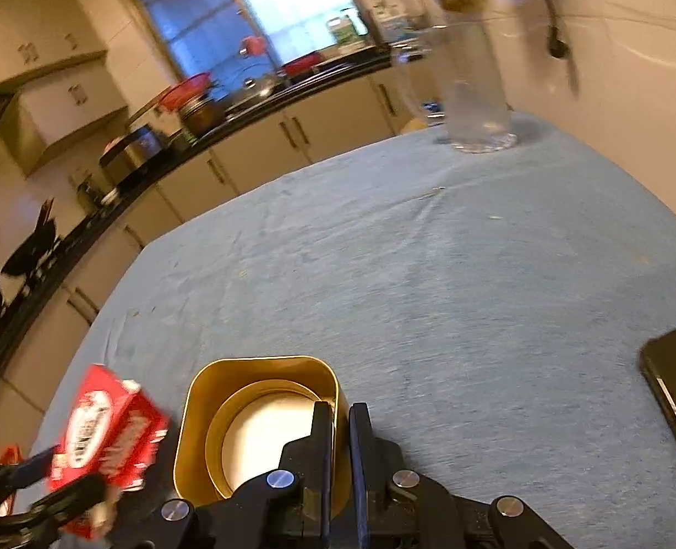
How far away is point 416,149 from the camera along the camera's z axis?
40.5 cm

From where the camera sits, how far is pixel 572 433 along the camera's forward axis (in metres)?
0.11

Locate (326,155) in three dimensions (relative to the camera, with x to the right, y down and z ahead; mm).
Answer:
(-46, -509, 1379)

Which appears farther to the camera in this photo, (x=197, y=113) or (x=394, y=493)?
(x=197, y=113)

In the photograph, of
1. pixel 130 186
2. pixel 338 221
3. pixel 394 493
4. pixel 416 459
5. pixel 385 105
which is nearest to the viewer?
pixel 394 493

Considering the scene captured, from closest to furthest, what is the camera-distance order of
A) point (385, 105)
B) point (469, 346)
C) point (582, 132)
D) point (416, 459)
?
point (416, 459) → point (469, 346) → point (582, 132) → point (385, 105)

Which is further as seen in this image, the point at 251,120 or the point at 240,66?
the point at 240,66

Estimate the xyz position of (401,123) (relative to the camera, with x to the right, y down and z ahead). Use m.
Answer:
(0.254, -0.625, 1.270)

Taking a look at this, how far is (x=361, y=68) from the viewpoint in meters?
1.16

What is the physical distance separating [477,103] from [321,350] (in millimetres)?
316

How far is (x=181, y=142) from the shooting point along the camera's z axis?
1.37 metres

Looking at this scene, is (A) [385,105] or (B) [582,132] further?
(A) [385,105]

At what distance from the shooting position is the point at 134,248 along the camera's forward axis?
1.23 m

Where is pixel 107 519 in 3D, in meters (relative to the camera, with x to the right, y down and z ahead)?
(-0.143, 0.143, 0.127)

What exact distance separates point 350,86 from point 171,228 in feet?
3.42

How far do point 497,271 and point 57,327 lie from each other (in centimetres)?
117.9

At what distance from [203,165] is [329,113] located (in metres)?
0.60

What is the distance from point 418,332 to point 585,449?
0.11 metres

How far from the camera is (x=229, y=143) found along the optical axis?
52.98 inches

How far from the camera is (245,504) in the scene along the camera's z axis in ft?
0.20

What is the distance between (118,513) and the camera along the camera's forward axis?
0.505 ft

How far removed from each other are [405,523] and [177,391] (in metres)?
0.22

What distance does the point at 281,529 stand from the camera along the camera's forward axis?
57 mm
